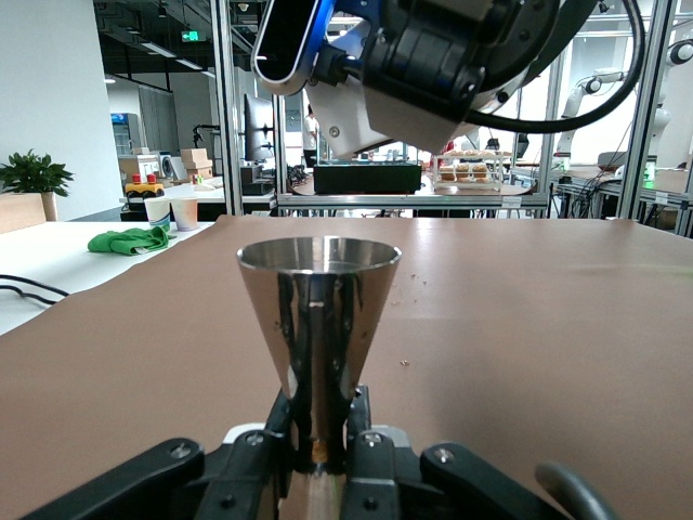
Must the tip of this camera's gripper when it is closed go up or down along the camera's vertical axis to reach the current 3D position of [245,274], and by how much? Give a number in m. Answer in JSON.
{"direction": "up", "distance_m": 0.060}

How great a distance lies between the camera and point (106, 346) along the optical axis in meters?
0.465

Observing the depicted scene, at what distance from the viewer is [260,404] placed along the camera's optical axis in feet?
1.181

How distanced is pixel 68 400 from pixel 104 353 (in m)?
0.086

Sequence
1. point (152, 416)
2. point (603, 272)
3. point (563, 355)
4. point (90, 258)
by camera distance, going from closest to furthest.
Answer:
point (152, 416) < point (563, 355) < point (603, 272) < point (90, 258)

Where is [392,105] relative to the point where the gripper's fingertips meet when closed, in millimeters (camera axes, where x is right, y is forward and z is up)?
(31, 40, 140)

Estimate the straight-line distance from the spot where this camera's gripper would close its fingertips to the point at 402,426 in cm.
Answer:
18.8

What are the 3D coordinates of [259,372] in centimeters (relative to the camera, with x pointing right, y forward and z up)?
(-8.9, 41.2, -10.6)

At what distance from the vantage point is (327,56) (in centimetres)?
22.5

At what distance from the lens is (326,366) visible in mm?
113

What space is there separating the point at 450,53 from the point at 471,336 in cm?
36.2

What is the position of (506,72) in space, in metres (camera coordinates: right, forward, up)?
(0.073, 0.194, 0.090)

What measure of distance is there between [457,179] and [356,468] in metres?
2.088

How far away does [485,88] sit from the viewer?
0.197 metres

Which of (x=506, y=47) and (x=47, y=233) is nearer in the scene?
(x=506, y=47)

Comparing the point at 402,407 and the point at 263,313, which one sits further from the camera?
the point at 402,407

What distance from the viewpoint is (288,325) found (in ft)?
0.358

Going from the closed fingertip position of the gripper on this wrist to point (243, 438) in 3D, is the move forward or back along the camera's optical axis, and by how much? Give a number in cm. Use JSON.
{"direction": "back", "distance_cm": 4.4}

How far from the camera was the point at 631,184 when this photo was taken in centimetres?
118.5

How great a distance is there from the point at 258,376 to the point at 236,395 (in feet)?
0.117

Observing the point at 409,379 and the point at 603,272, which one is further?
the point at 603,272

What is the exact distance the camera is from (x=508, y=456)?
0.981 ft

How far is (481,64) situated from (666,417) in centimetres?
33.0

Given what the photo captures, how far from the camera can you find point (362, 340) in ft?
0.376

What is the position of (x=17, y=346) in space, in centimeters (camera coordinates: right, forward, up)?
(-37.3, 46.8, -9.2)

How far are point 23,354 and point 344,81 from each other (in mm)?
454

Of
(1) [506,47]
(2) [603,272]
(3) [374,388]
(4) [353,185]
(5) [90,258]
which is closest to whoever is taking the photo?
(1) [506,47]
